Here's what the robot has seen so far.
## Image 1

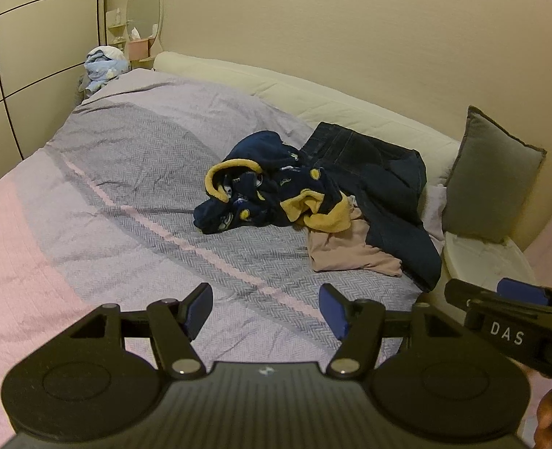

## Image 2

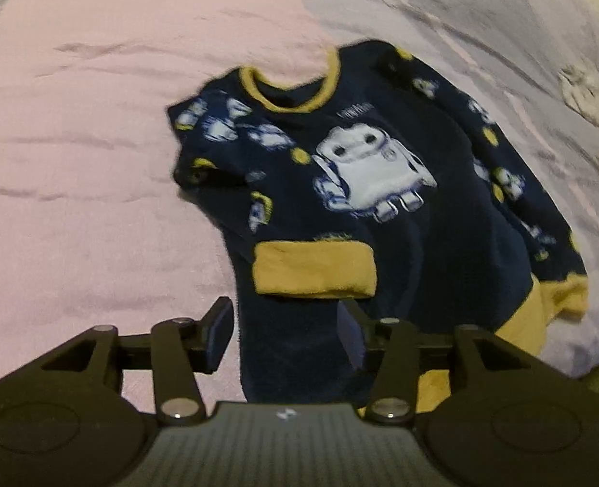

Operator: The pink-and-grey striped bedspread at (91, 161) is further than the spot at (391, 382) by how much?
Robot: 38.2 centimeters.
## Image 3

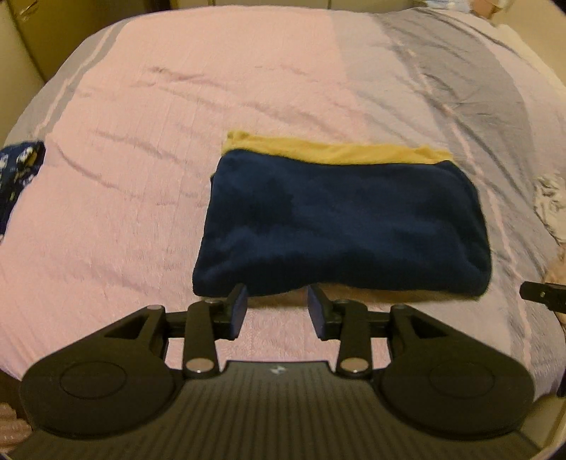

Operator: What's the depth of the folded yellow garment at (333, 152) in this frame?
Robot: 45.6 centimeters.
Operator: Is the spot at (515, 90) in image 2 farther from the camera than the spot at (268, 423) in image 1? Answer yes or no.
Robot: Yes.
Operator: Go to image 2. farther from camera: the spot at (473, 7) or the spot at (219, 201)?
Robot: The spot at (473, 7).
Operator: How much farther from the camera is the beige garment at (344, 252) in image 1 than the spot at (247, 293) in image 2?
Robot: 27.5 centimeters.
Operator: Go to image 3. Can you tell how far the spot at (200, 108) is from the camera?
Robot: 53.7 centimeters.
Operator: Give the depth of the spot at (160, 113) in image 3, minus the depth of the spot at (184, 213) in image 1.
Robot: -15.2 centimeters.
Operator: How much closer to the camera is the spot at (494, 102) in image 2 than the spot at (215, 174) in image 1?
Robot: 15.0 centimeters.
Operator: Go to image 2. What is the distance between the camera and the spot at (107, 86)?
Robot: 52.3 centimeters.
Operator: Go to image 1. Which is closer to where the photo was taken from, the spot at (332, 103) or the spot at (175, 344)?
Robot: The spot at (175, 344).
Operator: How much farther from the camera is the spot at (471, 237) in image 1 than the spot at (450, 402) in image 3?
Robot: 74.9 centimeters.
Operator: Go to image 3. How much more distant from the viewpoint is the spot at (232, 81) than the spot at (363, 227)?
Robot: 22.2 centimeters.
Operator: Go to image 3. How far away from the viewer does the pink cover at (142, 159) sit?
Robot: 48.5 centimeters.
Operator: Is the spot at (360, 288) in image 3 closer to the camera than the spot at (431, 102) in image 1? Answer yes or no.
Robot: Yes.
